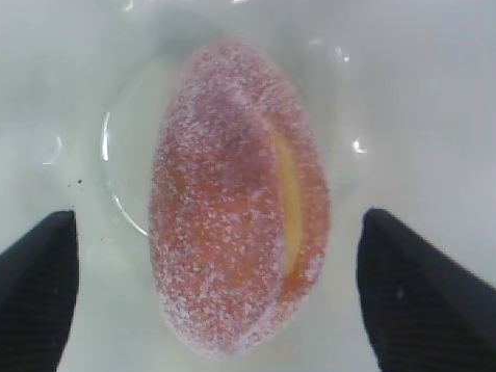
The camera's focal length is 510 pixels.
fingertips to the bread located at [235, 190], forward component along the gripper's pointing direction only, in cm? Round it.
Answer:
4 centimeters
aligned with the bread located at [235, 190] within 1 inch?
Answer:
Yep
